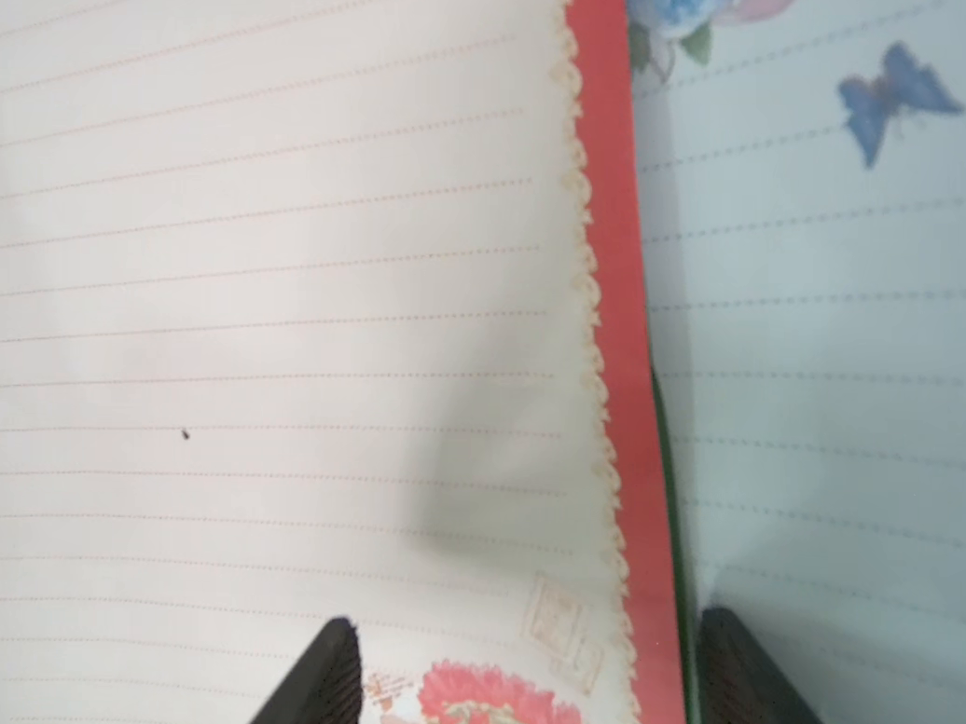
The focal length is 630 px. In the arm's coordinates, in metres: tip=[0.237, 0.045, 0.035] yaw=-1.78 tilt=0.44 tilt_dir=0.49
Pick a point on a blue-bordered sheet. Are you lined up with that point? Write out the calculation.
Blue-bordered sheet: at (848, 326)
Spot straight below the gripper: (540, 615)
Gap right in the image: about 0.041 m
Gap up in the image: about 0.050 m
Image right, in the arm's axes = (cos(yaw), sin(yaw)) = (cos(-1.78), sin(-1.78)) = (-0.208, -0.978)
Image up, in the arm's axes = (-sin(yaw), cos(yaw)) = (0.978, -0.208)
Move = gap right * image right + gap up * image up = 0.041 * (-0.208, -0.978) + 0.050 * (0.978, -0.208) = (0.040, -0.050) m
Target = tip + move = (0.237, 0.045) + (0.040, -0.050) = (0.277, -0.005) m
Length of the move = sqrt(0.040^2 + (-0.050)^2) = 0.064 m
Lined up (within 0.02 m)? 0.064 >= 0.02, so no
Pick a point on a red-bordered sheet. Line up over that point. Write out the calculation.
Red-bordered sheet: at (214, 231)
Spot straight below the gripper: (540, 615)
Gap right in the image: about -0.057 m
Gap up in the image: about 0.058 m
Image right, in the arm's axes = (cos(yaw), sin(yaw)) = (cos(-1.78), sin(-1.78)) = (-0.208, -0.978)
Image up, in the arm's axes = (-sin(yaw), cos(yaw)) = (0.978, -0.208)
Move = gap right * image right + gap up * image up = -0.057 * (-0.208, -0.978) + 0.058 * (0.978, -0.208) = (0.069, 0.044) m
Target = tip + move = (0.237, 0.045) + (0.069, 0.044) = (0.306, 0.089) m
Length of the move = sqrt(0.069^2 + 0.044^2) = 0.082 m
Lined up to begin with (within 0.02 m)? 0.082 >= 0.02, so no
